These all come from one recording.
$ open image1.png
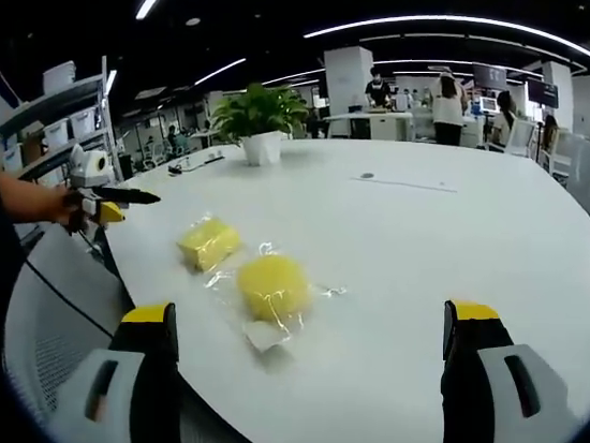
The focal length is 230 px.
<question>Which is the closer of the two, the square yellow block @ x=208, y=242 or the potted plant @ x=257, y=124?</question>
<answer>the square yellow block</answer>
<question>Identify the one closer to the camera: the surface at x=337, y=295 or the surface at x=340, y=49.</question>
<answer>the surface at x=337, y=295</answer>
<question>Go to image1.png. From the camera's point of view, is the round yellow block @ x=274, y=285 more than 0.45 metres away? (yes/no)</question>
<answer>no</answer>
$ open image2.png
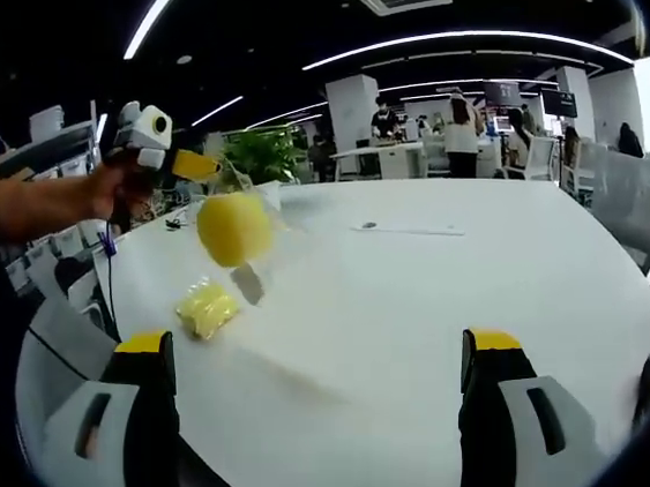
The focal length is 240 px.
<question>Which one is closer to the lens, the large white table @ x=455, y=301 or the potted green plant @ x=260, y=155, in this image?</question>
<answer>the large white table</answer>
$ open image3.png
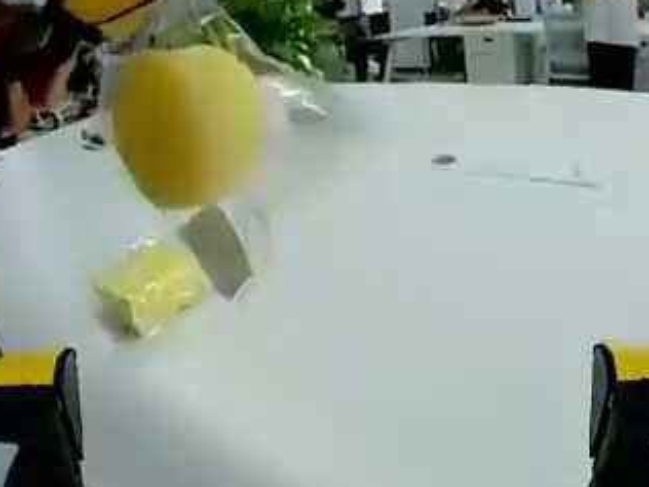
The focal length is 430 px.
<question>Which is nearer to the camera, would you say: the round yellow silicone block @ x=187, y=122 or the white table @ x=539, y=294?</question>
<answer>the round yellow silicone block</answer>
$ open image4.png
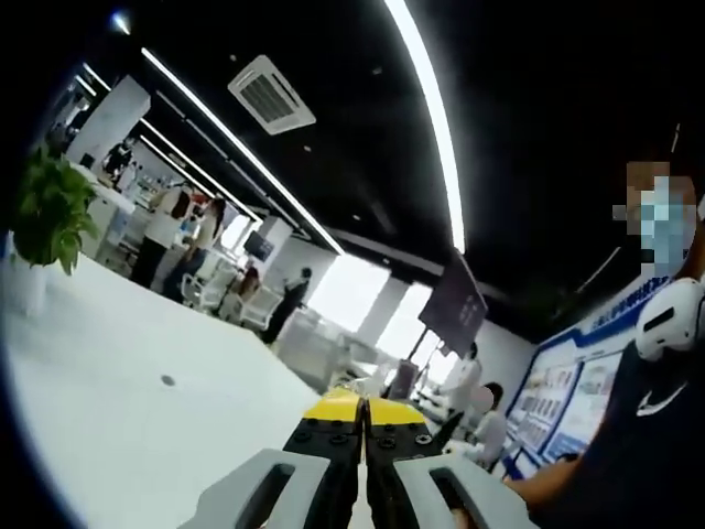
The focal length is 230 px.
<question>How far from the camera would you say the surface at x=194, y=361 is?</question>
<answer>0.5 metres</answer>
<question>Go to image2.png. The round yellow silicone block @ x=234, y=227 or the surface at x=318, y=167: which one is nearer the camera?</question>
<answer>the round yellow silicone block @ x=234, y=227</answer>
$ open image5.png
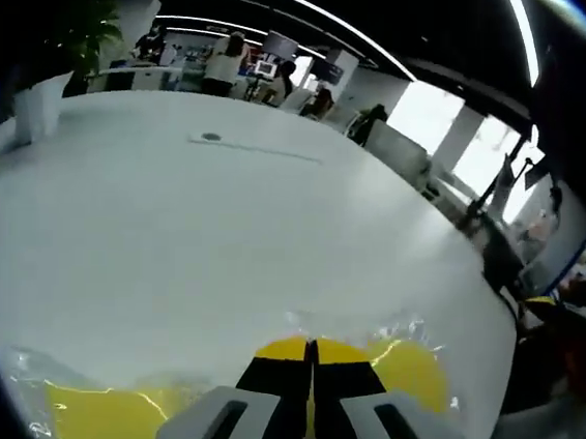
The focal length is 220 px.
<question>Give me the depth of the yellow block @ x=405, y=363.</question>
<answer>0.1 metres</answer>
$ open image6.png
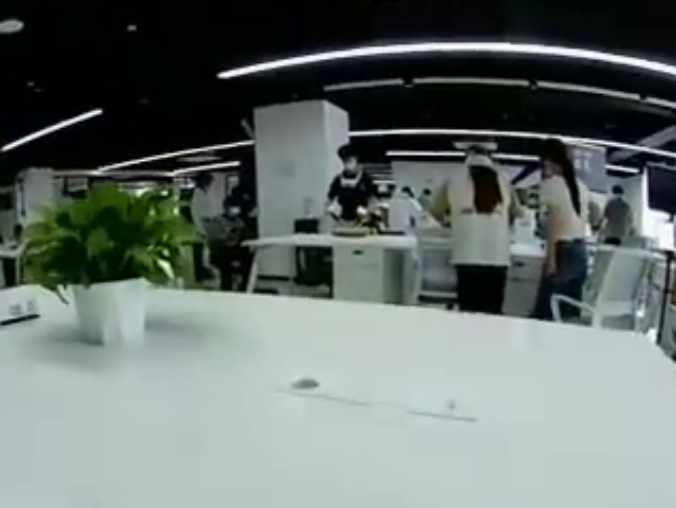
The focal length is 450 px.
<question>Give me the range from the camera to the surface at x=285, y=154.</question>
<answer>5.8 metres</answer>
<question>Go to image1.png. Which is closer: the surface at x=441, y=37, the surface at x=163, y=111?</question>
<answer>the surface at x=441, y=37</answer>
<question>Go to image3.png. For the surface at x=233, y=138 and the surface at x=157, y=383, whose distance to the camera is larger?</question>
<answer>the surface at x=157, y=383</answer>
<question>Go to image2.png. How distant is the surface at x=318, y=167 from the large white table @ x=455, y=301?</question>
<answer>4.5 metres</answer>
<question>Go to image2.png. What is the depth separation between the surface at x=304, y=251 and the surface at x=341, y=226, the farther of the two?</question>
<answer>0.1 metres</answer>
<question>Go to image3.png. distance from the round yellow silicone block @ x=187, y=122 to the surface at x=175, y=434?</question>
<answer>0.2 metres</answer>
